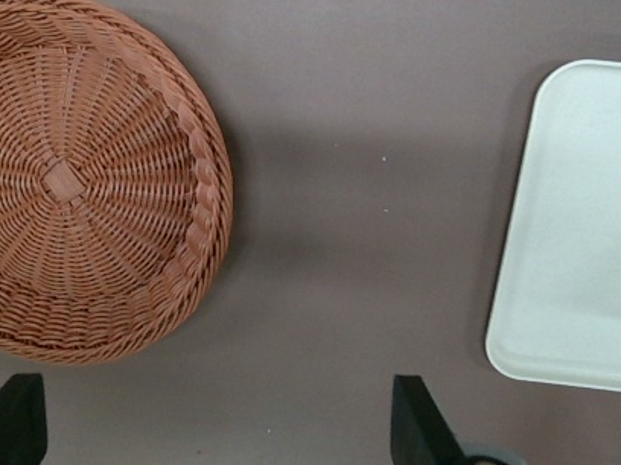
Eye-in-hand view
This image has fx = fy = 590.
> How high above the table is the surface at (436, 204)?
Roughly 0 cm
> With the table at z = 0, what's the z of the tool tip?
Roughly 33 cm
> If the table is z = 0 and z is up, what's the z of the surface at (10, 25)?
Roughly 4 cm
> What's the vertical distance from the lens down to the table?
Roughly 47 cm
